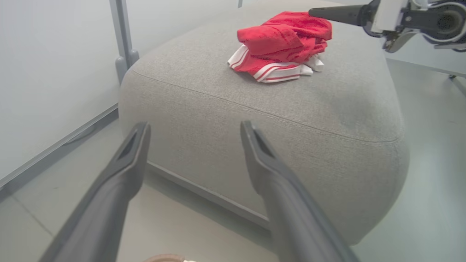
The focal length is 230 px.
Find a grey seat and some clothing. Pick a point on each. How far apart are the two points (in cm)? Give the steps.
Grey seat: pixel (327, 117), depth: about 33.9 cm
Clothing: pixel (284, 42), depth: about 36.1 cm
Offset across the image: about 13.3 cm
Depth offset = 36.1 - 33.9 = 2.2 cm
Straight-line distance = sqrt(offset across the image^2 + depth offset^2) = sqrt(13.3^2 + 2.2^2) = 13.5 cm
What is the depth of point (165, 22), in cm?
96.3
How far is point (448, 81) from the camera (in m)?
1.22
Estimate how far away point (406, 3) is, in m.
0.22
